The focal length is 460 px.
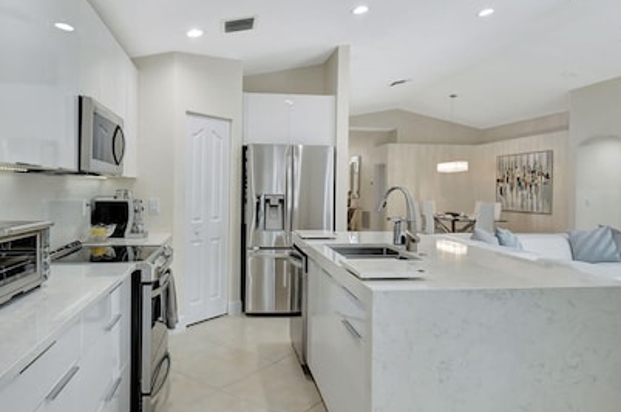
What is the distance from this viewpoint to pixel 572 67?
20.6 feet

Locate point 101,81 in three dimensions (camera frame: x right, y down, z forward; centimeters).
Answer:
(-134, -80, 284)

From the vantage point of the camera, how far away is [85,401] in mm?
1559

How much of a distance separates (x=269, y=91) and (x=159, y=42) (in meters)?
1.92

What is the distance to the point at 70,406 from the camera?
4.57ft

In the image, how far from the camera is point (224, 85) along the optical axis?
447 cm

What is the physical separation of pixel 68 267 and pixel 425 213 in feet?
23.1

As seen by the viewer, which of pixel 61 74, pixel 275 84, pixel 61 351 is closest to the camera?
pixel 61 351

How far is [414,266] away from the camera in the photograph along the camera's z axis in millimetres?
2074

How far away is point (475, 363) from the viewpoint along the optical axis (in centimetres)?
168

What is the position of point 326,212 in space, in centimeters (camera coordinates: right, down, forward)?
(15, 6, 469)

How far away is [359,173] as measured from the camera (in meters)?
10.8

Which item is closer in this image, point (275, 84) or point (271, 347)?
point (271, 347)

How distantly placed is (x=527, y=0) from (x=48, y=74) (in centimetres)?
385

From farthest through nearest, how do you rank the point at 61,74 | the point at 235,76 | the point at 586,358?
the point at 235,76, the point at 61,74, the point at 586,358

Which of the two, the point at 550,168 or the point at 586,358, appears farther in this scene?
the point at 550,168

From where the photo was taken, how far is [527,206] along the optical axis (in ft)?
28.6

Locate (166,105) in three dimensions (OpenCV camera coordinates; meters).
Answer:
(-1.32, -0.92, 4.10)

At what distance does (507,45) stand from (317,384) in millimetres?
4648

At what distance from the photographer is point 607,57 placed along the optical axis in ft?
19.3

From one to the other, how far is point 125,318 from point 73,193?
4.32 feet

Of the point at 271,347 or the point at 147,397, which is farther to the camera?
the point at 271,347

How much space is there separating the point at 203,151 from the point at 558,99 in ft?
20.6
